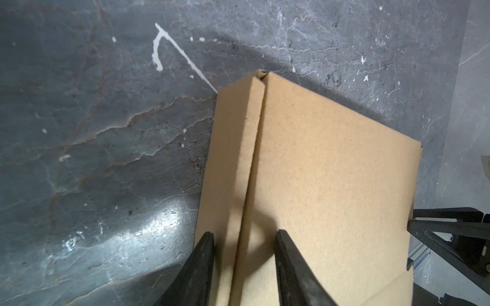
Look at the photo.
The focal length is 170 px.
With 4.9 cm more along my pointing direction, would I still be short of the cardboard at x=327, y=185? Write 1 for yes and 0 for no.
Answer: 0
